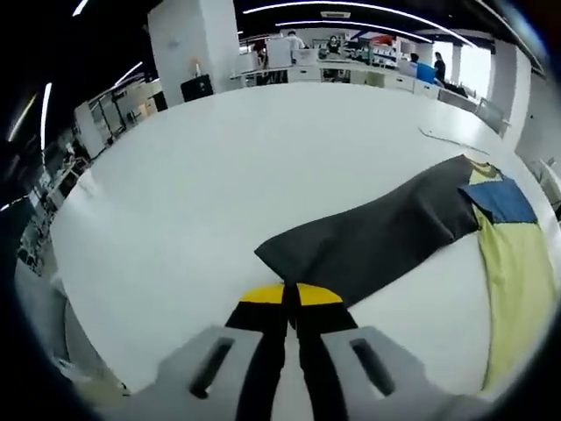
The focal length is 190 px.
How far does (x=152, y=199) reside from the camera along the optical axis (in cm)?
28.2

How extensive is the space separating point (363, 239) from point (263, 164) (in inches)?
8.12

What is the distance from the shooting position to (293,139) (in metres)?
0.351

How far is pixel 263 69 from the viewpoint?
1759 millimetres

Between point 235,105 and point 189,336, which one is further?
point 235,105

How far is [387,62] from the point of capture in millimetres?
3391

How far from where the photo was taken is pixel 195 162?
1.137 feet

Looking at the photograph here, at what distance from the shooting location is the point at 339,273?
0.143m

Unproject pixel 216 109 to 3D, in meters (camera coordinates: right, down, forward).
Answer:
(-0.304, -0.411, 0.653)

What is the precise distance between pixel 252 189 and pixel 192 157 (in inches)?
8.38

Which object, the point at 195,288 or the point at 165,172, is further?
the point at 165,172

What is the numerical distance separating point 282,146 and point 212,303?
288mm

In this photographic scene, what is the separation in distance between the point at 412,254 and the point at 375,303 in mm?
62

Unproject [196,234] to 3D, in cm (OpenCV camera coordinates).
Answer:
(-11.8, 3.4, 21.5)

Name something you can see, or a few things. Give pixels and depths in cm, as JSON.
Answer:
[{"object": "dark sleeve", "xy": [377, 232], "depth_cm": 16.7}]

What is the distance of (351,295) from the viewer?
0.137m

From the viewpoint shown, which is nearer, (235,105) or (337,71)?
(235,105)

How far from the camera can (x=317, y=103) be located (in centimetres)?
51.9
